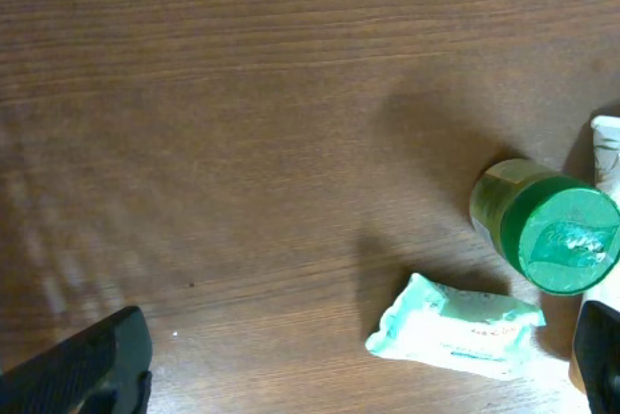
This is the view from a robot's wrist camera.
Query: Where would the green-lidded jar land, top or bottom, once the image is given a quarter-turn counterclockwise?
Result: top
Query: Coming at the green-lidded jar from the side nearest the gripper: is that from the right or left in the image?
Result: left
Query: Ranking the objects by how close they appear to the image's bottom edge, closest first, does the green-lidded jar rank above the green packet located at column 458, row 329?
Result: no
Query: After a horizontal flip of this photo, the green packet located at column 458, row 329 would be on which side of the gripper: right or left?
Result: left
